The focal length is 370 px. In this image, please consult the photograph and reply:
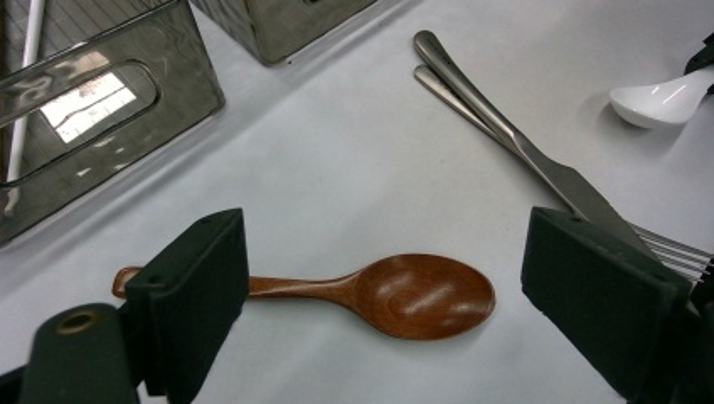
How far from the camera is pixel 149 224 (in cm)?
19.7

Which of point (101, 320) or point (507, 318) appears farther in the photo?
point (507, 318)

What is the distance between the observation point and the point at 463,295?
0.561 feet

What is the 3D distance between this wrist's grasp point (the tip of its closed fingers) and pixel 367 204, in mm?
93

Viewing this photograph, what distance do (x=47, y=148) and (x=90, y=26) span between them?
0.10 m

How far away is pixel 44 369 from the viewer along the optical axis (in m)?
0.05

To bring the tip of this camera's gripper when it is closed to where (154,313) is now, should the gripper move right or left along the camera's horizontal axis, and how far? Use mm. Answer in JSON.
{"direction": "left", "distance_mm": 45}

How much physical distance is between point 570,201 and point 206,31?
25.9cm

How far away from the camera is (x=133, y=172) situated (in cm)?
20.9

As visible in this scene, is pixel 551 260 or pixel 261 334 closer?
pixel 551 260

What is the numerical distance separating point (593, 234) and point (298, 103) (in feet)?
0.63

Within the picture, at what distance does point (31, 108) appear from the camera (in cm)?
14.9

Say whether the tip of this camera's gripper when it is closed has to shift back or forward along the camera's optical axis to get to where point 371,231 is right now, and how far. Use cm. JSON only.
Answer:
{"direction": "forward", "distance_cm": 8.7}

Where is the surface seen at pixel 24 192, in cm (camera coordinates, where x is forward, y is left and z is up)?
(17.3, 15.8, 0.4)

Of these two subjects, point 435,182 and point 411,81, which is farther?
point 411,81

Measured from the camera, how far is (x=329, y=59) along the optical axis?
0.25 meters

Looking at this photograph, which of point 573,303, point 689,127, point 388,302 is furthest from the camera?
point 689,127

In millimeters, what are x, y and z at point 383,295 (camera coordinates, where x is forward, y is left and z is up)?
(176, -13, -45)

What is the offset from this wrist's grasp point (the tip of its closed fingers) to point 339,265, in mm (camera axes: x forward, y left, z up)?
(78, 19, -26)

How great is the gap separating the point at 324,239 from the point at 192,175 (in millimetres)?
86

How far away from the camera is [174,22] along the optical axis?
0.17 meters

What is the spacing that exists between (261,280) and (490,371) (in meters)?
0.12

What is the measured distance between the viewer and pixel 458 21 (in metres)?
0.27

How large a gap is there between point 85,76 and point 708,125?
0.36 metres

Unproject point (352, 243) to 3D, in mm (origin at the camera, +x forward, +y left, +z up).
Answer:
(196, 1, -22)

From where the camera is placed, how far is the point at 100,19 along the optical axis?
0.843 ft

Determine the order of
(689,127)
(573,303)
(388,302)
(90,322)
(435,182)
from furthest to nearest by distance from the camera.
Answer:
(689,127) → (435,182) → (388,302) → (573,303) → (90,322)
